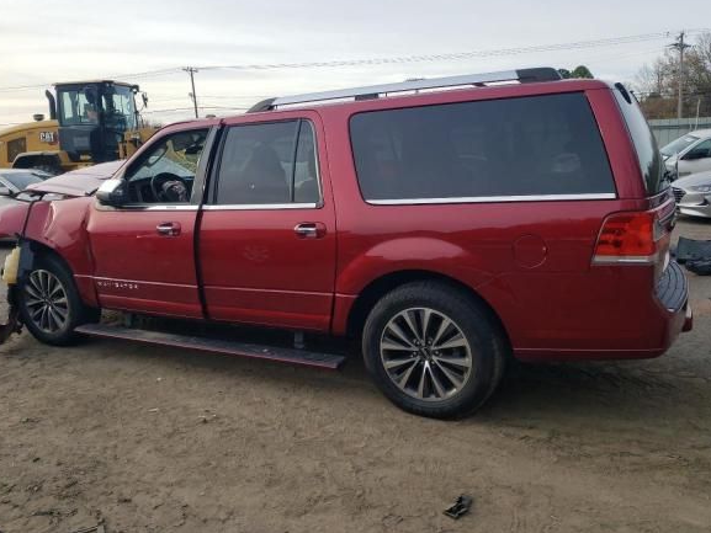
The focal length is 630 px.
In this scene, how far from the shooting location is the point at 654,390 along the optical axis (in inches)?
161

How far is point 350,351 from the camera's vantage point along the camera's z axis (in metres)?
4.98

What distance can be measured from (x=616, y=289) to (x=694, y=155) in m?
12.2

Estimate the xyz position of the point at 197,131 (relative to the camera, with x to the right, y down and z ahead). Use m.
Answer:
(-1.16, -1.00, 4.59)

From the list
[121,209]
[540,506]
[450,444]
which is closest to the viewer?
[540,506]

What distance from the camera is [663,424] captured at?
12.0 ft

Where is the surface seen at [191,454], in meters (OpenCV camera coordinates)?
(-0.91, 1.04, 3.47)

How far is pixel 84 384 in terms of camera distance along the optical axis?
454cm

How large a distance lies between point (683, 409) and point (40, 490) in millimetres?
3637

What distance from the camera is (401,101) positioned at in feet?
12.4

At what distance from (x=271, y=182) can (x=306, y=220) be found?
0.43 meters

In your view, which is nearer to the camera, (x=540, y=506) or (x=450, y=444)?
(x=540, y=506)

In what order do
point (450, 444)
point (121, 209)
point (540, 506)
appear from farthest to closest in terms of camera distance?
point (121, 209), point (450, 444), point (540, 506)

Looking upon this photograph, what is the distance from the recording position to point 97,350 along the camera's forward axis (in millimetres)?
5281

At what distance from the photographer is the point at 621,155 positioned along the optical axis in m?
3.18

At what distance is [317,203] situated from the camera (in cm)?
395

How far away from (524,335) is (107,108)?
14.4 meters

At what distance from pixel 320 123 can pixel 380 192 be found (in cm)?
64

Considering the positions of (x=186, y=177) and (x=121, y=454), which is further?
(x=186, y=177)

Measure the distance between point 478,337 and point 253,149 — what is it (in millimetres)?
1991

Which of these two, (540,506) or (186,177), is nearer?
(540,506)

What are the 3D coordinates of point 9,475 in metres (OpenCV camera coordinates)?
(-1.83, 1.11, 3.30)

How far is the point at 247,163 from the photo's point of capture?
4.30 meters
